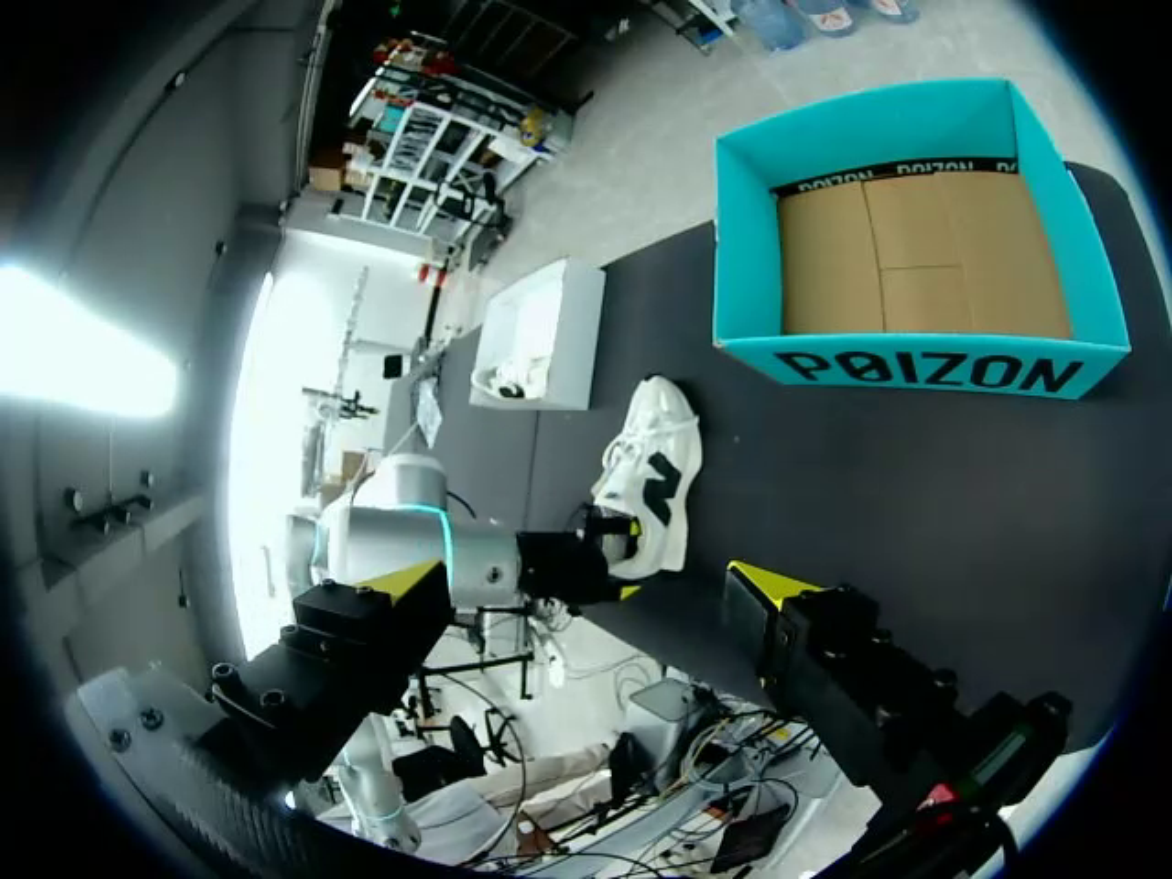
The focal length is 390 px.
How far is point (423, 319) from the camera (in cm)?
482.8
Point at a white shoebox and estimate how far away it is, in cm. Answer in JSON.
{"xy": [539, 319], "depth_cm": 90.9}
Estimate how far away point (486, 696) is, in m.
2.634
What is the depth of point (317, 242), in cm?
380.6
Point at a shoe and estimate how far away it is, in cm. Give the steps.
Position in the image: (652, 458)
Opposite edges: (628, 579), (664, 379)
Span in the image = sqrt((664 - 628)**2 + (579 - 379)**2) = 203 px
Actual span ~ 27.9 cm
Distance = focal length * actual span / span in the image = 390 * 27.9 / 203 = 53.6 cm
